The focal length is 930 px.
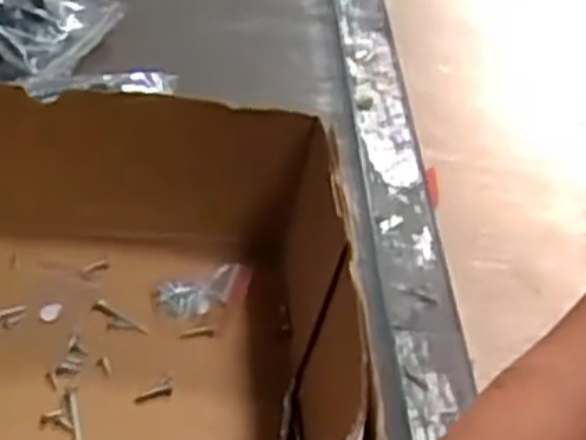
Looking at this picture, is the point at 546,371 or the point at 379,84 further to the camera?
the point at 379,84

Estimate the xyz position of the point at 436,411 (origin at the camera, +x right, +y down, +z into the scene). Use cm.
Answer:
(7.3, 9.9, 49.5)

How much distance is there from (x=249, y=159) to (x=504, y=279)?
4.357 ft

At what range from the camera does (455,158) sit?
1.95 m

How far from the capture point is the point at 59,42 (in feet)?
2.13

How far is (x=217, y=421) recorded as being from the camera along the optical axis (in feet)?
1.49

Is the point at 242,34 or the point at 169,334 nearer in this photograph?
the point at 169,334

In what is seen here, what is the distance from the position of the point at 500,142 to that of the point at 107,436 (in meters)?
1.69

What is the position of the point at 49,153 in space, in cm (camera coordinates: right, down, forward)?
(-12.9, -3.5, 48.1)

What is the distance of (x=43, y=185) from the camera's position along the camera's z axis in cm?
49.9

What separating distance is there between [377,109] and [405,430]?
10.44 inches

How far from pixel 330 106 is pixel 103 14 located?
17.6 cm

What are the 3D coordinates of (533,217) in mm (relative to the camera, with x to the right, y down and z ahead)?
(460, -3, 1896)

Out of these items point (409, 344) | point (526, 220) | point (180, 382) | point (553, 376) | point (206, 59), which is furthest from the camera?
point (526, 220)

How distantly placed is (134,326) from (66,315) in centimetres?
3.7

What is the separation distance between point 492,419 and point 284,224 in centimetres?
21.1

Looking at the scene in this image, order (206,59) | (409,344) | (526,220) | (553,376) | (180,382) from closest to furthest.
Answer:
(553,376) < (180,382) < (409,344) < (206,59) < (526,220)

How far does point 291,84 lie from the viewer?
0.68 m

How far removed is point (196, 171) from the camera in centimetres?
50.5

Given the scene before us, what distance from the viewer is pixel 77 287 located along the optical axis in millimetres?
494

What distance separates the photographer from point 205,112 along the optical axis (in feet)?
1.58

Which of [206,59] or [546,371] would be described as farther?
[206,59]

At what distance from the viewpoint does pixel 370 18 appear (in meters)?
0.76
